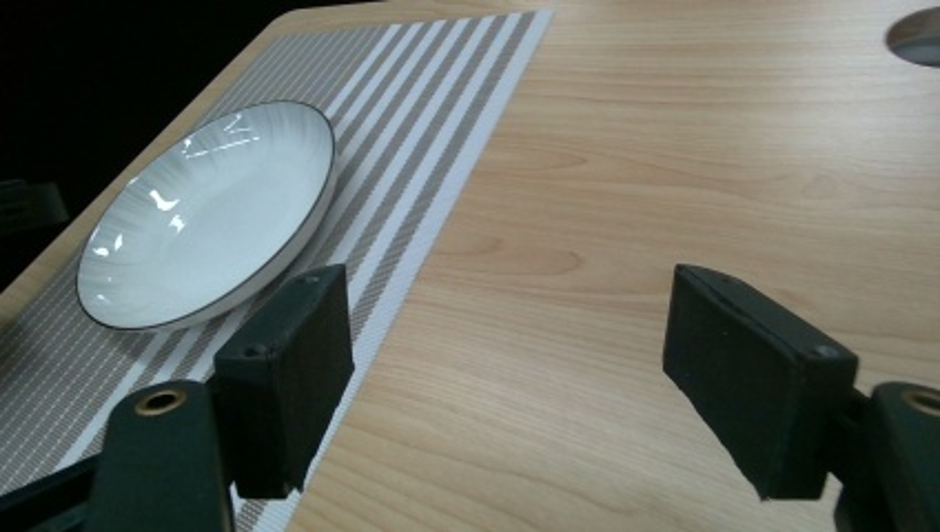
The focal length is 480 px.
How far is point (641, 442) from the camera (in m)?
0.171
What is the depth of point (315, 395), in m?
0.082
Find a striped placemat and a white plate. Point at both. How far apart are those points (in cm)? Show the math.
Striped placemat: pixel (409, 83), depth ≈ 35.7 cm
White plate: pixel (209, 220), depth ≈ 33.2 cm
Difference in the image plane ≈ 17.0 cm
Depth difference = 35.7 - 33.2 = 2.5 cm
Straight-line distance = √(difference in the image plane² + depth difference²) = √(17.0² + 2.5²) = 17.2 cm
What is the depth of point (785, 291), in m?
0.186
